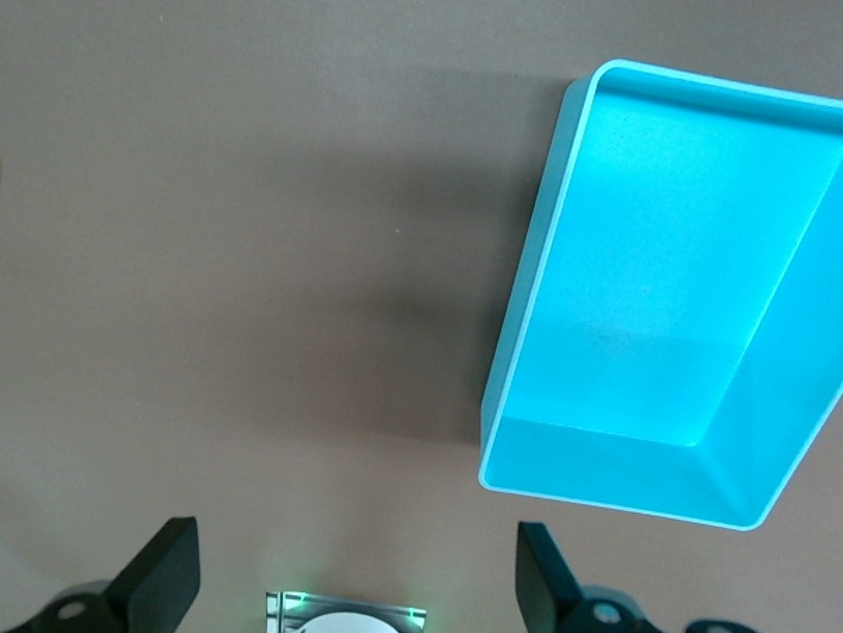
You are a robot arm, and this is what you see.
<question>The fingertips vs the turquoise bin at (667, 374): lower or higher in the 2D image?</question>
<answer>lower</answer>
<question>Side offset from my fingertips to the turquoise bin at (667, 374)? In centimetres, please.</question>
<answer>right 26.3</answer>
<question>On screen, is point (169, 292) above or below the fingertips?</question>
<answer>above</answer>
